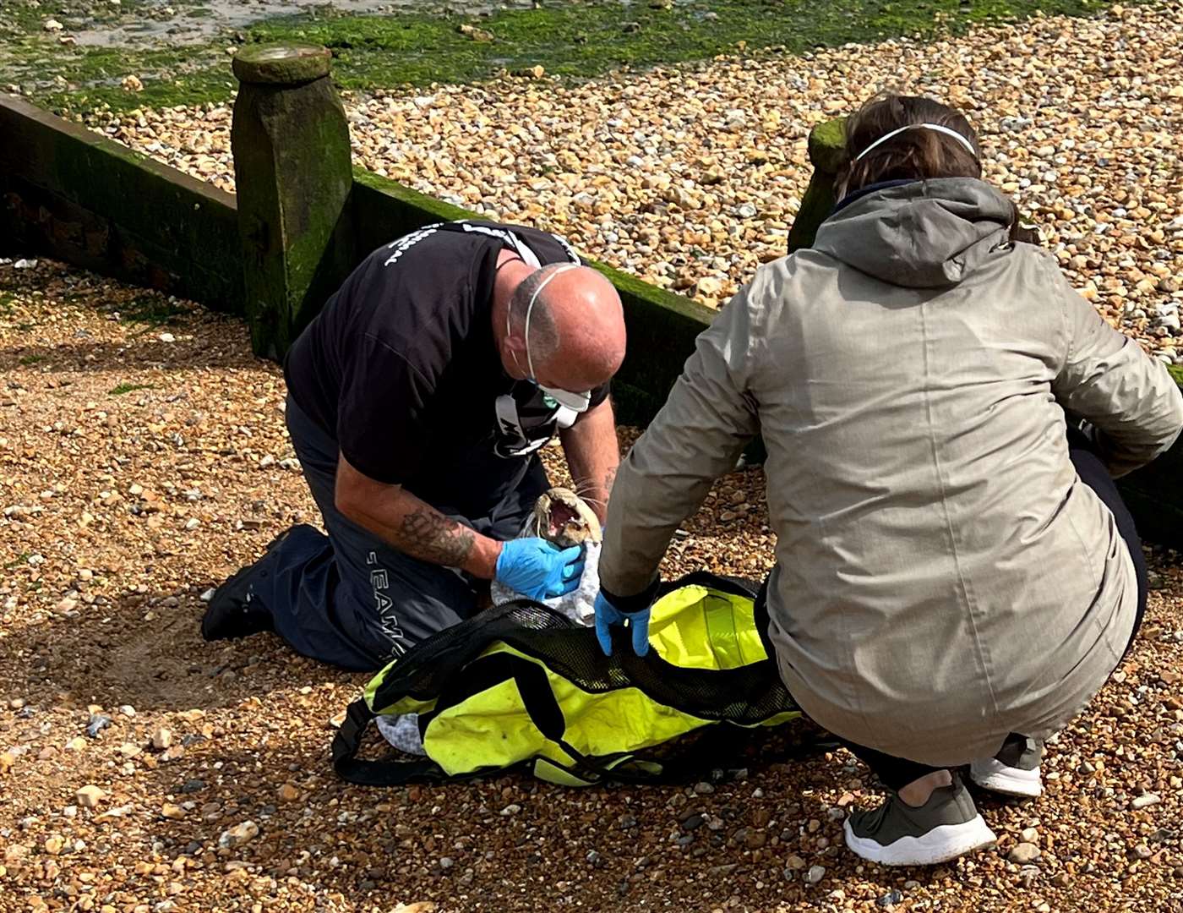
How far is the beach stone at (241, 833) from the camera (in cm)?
339.5
